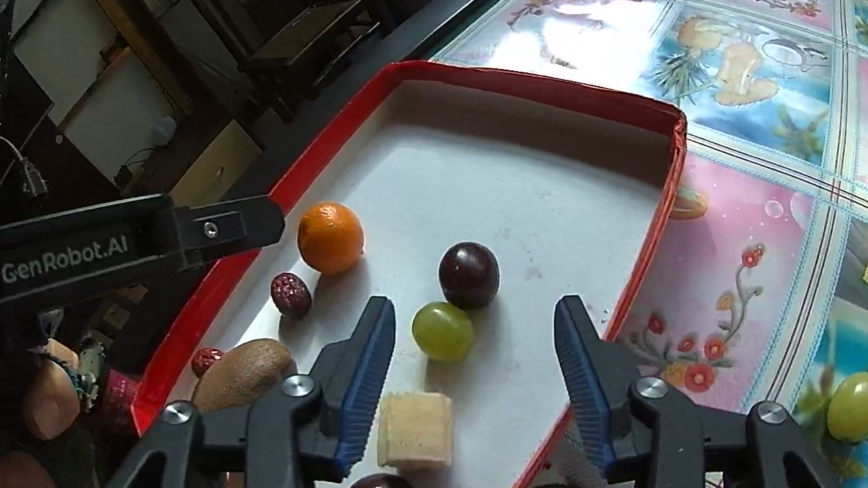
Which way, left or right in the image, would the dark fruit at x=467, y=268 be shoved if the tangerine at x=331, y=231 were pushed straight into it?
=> right
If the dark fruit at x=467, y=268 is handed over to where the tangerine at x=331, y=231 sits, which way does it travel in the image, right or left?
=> left
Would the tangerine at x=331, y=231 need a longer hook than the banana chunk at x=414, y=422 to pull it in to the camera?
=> yes
